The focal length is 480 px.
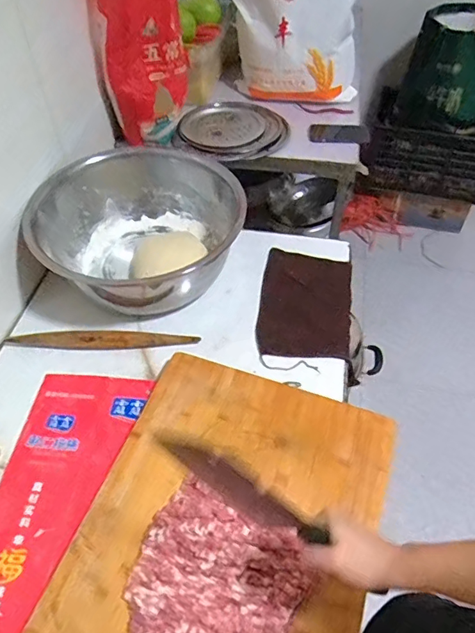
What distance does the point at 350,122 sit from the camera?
4.264ft

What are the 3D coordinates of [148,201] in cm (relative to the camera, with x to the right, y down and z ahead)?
(-20.0, -25.9, 107.9)

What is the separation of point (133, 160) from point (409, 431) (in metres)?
1.11

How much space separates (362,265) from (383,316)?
304mm

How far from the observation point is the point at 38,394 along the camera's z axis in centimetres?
79.2

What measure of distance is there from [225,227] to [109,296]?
31.1cm

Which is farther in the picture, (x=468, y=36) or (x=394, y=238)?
(x=394, y=238)

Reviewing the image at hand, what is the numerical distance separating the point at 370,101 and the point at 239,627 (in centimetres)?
224.1

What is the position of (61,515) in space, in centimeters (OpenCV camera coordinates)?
(-24.4, 27.6, 66.4)

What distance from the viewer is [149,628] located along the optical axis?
0.55m

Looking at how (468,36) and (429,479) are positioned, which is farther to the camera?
(468,36)

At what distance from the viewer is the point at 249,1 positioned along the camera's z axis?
4.143 feet

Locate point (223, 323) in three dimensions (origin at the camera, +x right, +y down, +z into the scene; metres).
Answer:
(-0.027, 0.013, 0.892)

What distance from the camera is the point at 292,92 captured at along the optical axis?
4.348ft

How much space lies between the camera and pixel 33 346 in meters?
0.84

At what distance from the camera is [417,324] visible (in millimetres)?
1878

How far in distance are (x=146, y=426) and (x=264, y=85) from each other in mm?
1065

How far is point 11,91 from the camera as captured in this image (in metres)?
1.07

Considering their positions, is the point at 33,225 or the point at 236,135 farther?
the point at 236,135

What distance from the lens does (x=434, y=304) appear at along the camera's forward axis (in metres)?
1.93

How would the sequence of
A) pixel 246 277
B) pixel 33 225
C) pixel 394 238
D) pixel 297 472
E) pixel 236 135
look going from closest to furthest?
1. pixel 297 472
2. pixel 33 225
3. pixel 246 277
4. pixel 236 135
5. pixel 394 238

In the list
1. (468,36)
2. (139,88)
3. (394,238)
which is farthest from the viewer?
(394,238)

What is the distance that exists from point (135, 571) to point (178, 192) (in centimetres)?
74.9
